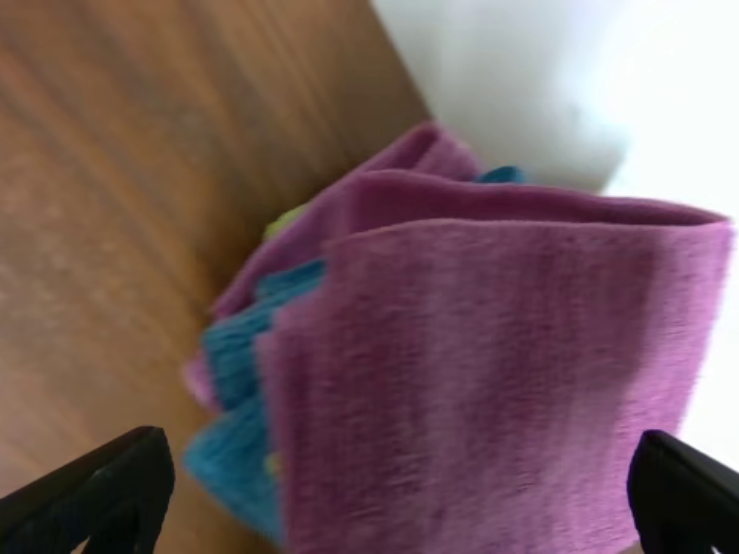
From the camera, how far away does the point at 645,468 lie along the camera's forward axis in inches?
3.44

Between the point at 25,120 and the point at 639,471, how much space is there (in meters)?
0.211

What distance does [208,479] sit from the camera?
0.506 ft

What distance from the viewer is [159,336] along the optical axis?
0.201 m

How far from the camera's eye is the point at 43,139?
181 mm

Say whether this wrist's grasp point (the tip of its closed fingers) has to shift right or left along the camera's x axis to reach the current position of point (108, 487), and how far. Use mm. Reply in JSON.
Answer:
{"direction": "left", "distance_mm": 44}

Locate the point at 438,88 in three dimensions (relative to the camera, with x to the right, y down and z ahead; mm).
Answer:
(37, -102, 269)

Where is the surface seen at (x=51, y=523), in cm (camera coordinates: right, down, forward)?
(-4.1, 3.2, 6.7)

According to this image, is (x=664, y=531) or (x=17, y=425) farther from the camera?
(x=17, y=425)

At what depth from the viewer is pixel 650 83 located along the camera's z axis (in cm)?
21.8

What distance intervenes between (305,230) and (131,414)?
0.321ft

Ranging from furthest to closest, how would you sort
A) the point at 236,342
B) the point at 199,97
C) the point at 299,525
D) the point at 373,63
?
1. the point at 373,63
2. the point at 199,97
3. the point at 236,342
4. the point at 299,525

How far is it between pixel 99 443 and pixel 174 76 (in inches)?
5.69

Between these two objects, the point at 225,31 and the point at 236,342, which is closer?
the point at 236,342

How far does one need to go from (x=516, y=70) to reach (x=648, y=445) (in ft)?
0.721

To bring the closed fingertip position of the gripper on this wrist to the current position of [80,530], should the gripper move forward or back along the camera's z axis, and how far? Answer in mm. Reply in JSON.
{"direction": "back", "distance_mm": 22}

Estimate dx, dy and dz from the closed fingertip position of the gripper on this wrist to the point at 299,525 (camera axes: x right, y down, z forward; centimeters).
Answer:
(-2.1, 2.6, 2.5)

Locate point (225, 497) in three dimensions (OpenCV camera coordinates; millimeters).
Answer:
(-44, 67, 154)

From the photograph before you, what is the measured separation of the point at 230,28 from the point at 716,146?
0.218 meters

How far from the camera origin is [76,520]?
7.2 cm

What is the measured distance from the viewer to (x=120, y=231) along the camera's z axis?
0.194 meters

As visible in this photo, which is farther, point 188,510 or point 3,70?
point 188,510

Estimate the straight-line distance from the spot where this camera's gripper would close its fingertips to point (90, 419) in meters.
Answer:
0.144

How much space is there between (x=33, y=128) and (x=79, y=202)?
28 mm

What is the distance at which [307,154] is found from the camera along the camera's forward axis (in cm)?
23.1

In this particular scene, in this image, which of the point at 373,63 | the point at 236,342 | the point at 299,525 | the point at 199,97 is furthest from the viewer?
the point at 373,63

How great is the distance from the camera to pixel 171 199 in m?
0.203
